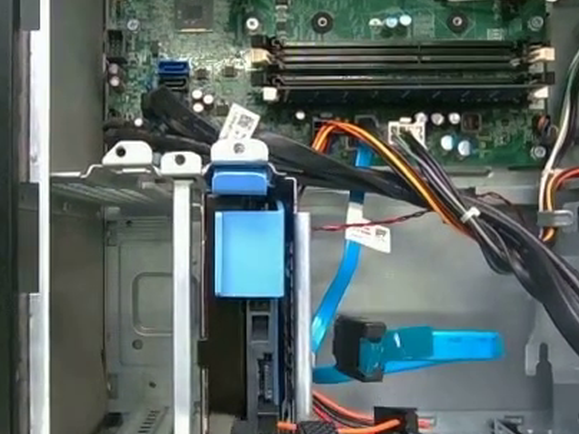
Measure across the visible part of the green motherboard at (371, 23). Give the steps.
Actual size: about 24.2 cm
Edges: (109, 23), (545, 23)
Size in pixels = 545 - 109 = 436 px
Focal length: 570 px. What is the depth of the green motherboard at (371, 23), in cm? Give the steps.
Distance = focal length * actual size / size in pixels = 570 * 24.2 / 436 = 31.6 cm
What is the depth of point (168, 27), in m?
0.32
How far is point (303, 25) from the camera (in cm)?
31.6
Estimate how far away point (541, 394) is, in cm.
32.6
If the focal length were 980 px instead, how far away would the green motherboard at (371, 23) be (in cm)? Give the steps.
Distance = focal length * actual size / size in pixels = 980 * 24.2 / 436 = 54.4 cm
